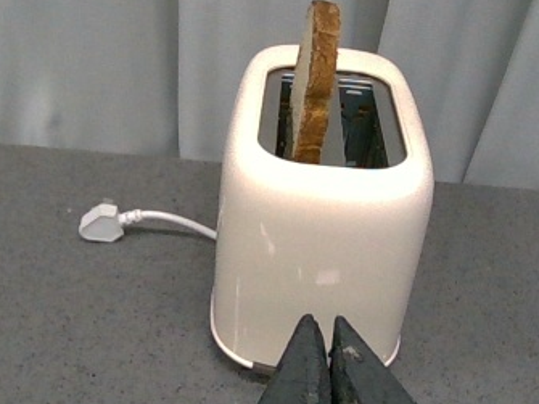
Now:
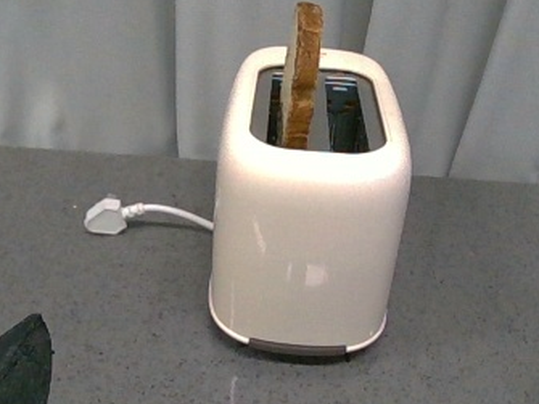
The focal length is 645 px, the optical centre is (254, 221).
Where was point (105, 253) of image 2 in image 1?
[100, 262]
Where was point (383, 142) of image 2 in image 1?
[403, 156]
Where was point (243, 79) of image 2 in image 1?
[251, 81]
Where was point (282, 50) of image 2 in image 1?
[292, 49]
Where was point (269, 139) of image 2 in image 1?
[278, 147]
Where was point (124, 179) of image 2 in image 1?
[122, 181]
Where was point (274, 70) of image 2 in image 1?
[284, 71]
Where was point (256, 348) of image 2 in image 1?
[260, 372]
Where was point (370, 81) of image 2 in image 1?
[388, 85]
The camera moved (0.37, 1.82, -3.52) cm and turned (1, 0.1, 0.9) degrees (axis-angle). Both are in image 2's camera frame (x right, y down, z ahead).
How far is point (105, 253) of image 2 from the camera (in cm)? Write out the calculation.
Match in image 1: (100, 262)
Lens distortion: small
Corrected for the turn = (100, 262) rotated by (-1, -0.1, -0.9) degrees = (99, 276)
Disparity in y = 276 - 253 = 23 px
Pixels from centre = 276 - 221 = 55 px
Depth = (focal length * move down - pixels from centre * move ahead) / disparity = (645 * 1.82 - 55 * (-3.52)) / 23 = (1173.9 - (-193.6)) / 23 = 1367.5 / 23 = 59.5 cm
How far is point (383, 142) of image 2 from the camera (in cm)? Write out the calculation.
Match in image 1: (403, 156)
Lens distortion: small
Corrected for the turn = (403, 156) rotated by (-1, -0.1, -0.9) degrees = (401, 165)
Disparity in y = 165 - 142 = 23 px
Pixels from centre = 165 - 221 = -56 px
Depth = (focal length * move down - pixels from centre * move ahead) / disparity = (645 * 1.82 - (-56) * (-3.52)) / 23 = (1173.9 - 197.12) / 23 = 976.78 / 23 = 42.5 cm
